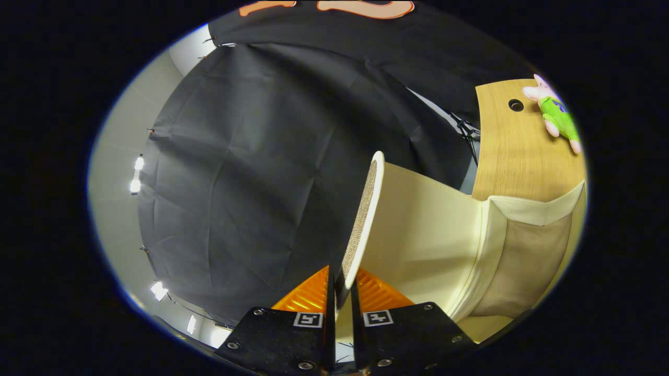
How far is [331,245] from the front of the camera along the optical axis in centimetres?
73.9

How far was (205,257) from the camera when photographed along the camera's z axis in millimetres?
585

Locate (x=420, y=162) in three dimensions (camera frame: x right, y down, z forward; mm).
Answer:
(398, -180, 759)

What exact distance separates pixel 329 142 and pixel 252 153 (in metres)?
0.309

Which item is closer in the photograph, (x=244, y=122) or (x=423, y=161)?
(x=244, y=122)

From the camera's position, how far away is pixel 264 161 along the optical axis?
61.3 cm

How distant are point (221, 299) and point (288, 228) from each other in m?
0.690

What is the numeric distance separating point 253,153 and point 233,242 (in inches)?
17.80

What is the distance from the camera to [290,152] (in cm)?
62.3

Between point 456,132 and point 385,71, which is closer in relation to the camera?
point 385,71

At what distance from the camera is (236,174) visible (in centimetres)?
59.9

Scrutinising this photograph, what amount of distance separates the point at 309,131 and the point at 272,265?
0.686m

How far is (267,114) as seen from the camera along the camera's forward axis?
22.06 inches

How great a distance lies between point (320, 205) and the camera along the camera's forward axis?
2.272ft

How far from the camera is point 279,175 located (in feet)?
2.087

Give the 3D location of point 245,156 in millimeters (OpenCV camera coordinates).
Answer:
(-368, -175, 593)

